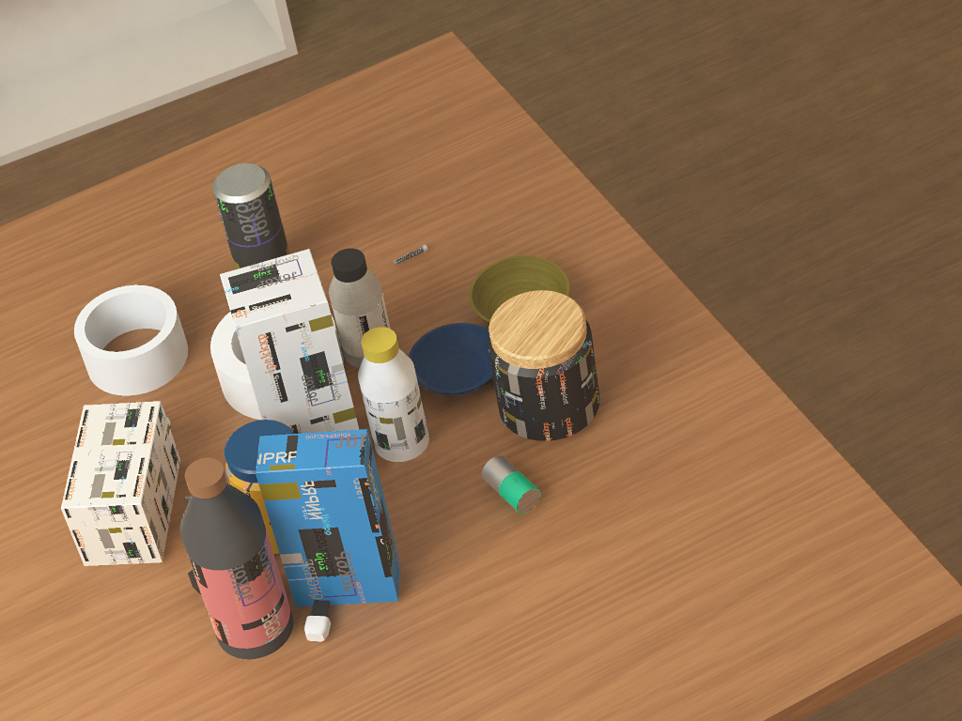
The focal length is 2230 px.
**Taking depth into account, what's the distance between the can at (250, 215) and pixel (585, 231)? Reply in plain English.**
roughly 32 centimeters

**What's the as-the-crow-flies distance from the battery at (511, 484) to the bottle at (392, 397)? Reply in plain English.**
12 centimeters

**Please tell me the depth of the can at (250, 215) as seen from the camera. Reply in plain English.**
The depth is 202 centimeters.

**Say whether the box at (329, 516) sits closer to the lens than pixel (213, 323) does. (yes/no)**
Yes

**So how far is pixel (335, 356) from pixel (605, 361)? Reply in plain English.**
27 centimeters or so.

**how far is it pixel (213, 323) to the box at (329, 516)
Reply in plain English.**
About 39 centimeters apart.

